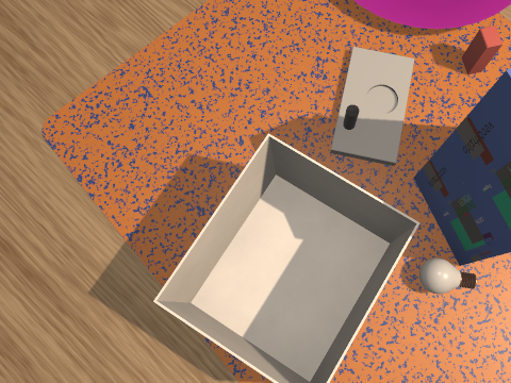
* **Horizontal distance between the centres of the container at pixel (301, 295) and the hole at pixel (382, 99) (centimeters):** 19.1 cm
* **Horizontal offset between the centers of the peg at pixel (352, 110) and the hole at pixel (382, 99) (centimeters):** 4.3 cm
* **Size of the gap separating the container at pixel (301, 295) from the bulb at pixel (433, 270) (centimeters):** 3.1 cm
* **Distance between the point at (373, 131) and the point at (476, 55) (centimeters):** 12.4 cm
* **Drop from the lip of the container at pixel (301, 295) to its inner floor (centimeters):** 10.2 cm
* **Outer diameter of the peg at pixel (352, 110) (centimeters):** 1.2 cm
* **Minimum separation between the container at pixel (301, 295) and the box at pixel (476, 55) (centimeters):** 19.3 cm
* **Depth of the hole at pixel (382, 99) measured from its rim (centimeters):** 0.4 cm
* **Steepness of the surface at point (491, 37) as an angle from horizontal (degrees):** 1°
